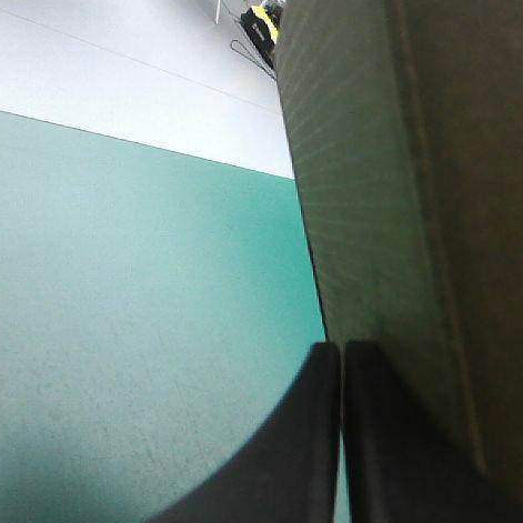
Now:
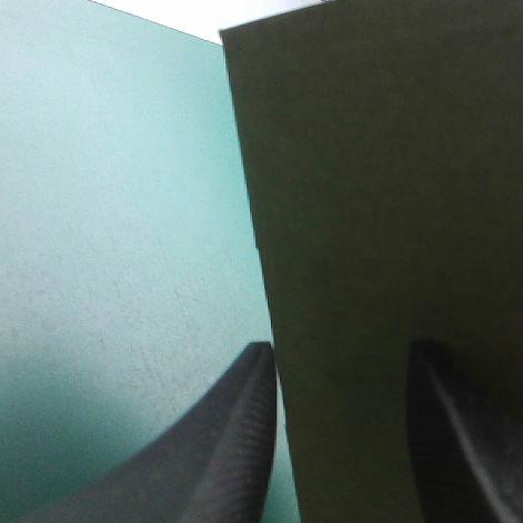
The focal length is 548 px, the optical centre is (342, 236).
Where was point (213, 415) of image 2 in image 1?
on the gripper
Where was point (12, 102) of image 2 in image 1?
[26, 221]
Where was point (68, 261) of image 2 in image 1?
[74, 356]
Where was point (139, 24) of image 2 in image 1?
[140, 150]
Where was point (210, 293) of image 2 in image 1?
[209, 381]
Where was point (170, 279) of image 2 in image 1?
[170, 369]
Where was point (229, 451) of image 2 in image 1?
on the gripper
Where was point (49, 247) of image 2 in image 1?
[57, 344]
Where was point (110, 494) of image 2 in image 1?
on the gripper
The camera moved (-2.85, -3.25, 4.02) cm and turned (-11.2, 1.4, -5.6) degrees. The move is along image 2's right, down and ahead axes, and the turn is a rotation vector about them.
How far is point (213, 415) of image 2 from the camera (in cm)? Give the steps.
In image 1: it moves with the camera, so can't triangulate
Depth by eye: about 8.5 cm
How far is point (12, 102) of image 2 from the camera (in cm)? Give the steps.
In image 1: (26, 221)
Lens distortion: too large to triangulate
Depth by eye: about 44.7 cm
